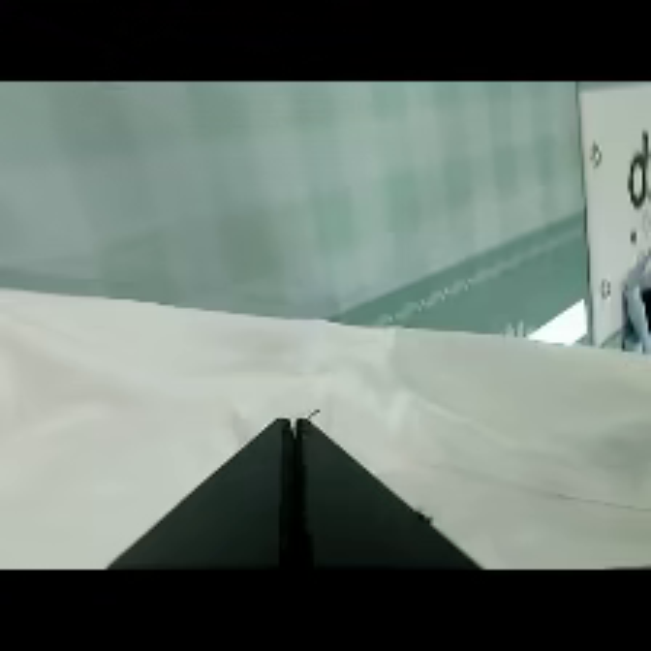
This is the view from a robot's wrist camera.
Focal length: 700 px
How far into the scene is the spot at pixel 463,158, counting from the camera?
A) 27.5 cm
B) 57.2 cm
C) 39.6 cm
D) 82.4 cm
B) 57.2 cm
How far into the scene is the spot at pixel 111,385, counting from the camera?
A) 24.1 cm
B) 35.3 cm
B) 35.3 cm
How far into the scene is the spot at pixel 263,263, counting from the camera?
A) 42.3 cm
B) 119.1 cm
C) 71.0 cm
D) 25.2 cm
A) 42.3 cm
